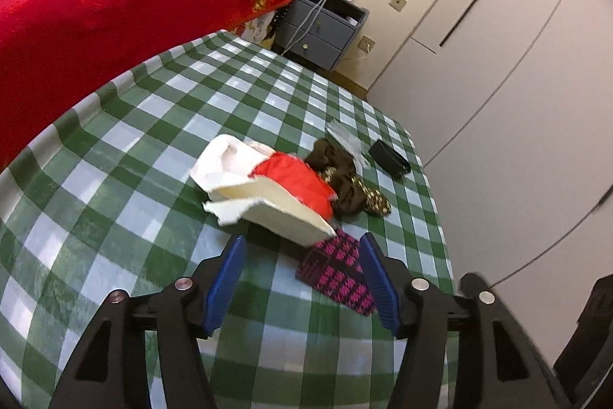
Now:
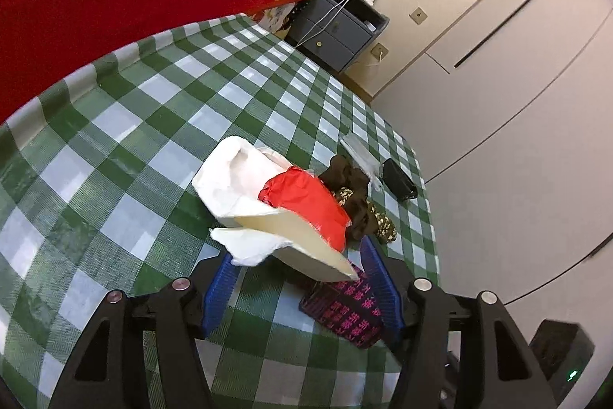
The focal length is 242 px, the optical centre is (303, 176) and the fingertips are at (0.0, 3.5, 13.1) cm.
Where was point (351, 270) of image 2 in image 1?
[328, 227]
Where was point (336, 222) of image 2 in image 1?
[319, 195]
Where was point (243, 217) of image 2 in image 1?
[227, 187]
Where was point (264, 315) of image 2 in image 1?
[263, 284]
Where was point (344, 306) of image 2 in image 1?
[338, 271]
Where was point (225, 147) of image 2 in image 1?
[215, 144]
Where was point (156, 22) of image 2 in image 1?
[145, 50]
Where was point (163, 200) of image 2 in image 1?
[167, 192]
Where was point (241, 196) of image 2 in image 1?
[226, 173]
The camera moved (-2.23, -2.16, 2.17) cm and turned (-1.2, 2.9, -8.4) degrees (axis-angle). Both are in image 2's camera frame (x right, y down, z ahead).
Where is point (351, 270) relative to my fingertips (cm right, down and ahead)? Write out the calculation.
Match in image 1: (328, 227)
Lens distortion: too large to triangulate
Estimated depth ≈ 11.4 cm
Right of the camera ≈ 2.5 cm
Down from the camera ≈ 4.8 cm
From the fingertips = (right, down, depth) - fingertips = (2.5, 4.8, 11.4) - (0.0, 3.5, 13.1) = (2.5, 1.3, -1.7) cm
Would closing now pinch that exact spot? maybe
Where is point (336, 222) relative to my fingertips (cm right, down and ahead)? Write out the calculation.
Match in image 1: (319, 195)
Lens distortion: small
With the camera's turn undone = (319, 195) rotated by (1.2, -2.9, 8.4) degrees = (304, 191)
Shift in x = 304 - 336 = -32 px
Pixels from centre = 304 - 303 = 1 px
Depth = (focal length · move right - pixels from centre · move ahead) / shift = (242 · (-2.23) - 1 · 2.17) / (-32) = (-539.66 - 2.17) / (-32) = -541.83 / (-32) = 16.9 cm
Right of the camera = (x - centre x) · depth / focal length = (336 - 303) · 16.9 / 242 = 2.3 cm
Down from the camera = (y - centre y) · depth / focal length = (222 - 176) · 16.9 / 242 = 3.2 cm
From the fingertips = (right, down, depth) - fingertips = (2.3, 3.2, 16.9) - (0.0, 3.5, 13.1) = (2.3, -0.3, 3.8) cm
Would closing now pinch that exact spot? no
